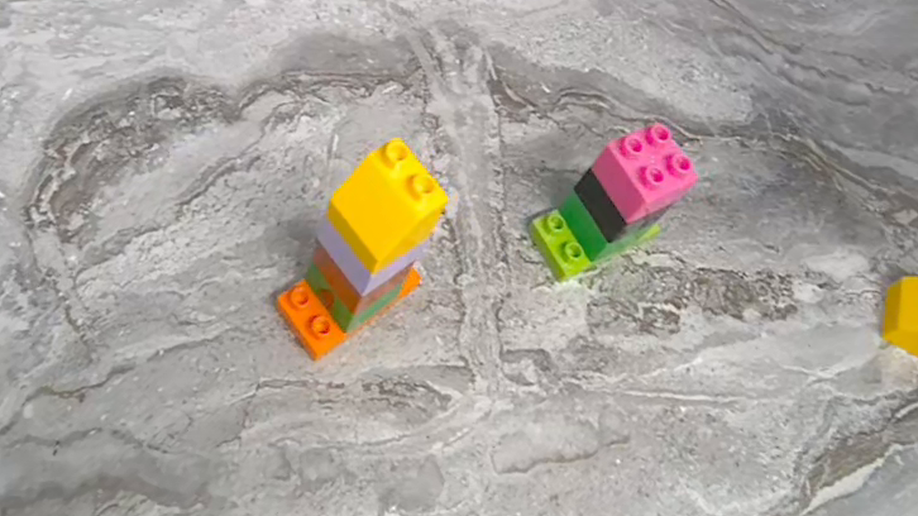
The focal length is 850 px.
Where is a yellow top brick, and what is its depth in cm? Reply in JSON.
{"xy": [392, 202], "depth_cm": 32.0}
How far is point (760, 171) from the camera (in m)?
0.47
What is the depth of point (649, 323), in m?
0.42
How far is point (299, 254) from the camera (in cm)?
40.5
